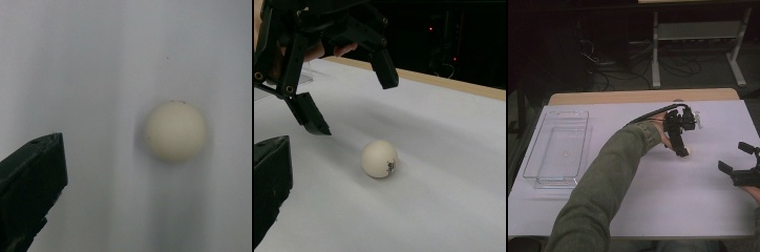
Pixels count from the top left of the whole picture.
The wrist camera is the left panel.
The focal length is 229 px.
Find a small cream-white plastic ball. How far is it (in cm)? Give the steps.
Pixel: (175, 130)
Opposite edges: (147, 150), (201, 114)
Size in pixels = √((201 - 147)² + (150 - 114)²) = 65 px
Real size ≈ 4.0 cm
Distance = focal length · real size / size in pixels = 229 · 4.0 / 65 = 14.1 cm
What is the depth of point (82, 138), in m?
0.179
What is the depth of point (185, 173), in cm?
16.8
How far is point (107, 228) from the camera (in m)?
0.171
